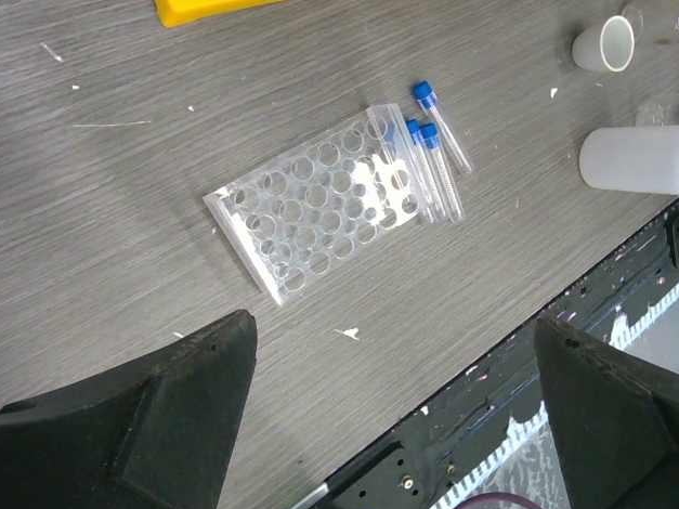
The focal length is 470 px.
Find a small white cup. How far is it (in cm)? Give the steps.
Pixel: (603, 43)
Opposite edges: (573, 43), (634, 43)
Apparent size = 634 - 573 = 61 px
Real size ≈ 5.2 cm
Depth = focal length × real size / apparent size = 470 × 5.2 / 61 = 40.1 cm
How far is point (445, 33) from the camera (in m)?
0.351
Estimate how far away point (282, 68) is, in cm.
29.3
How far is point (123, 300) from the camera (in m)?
0.272
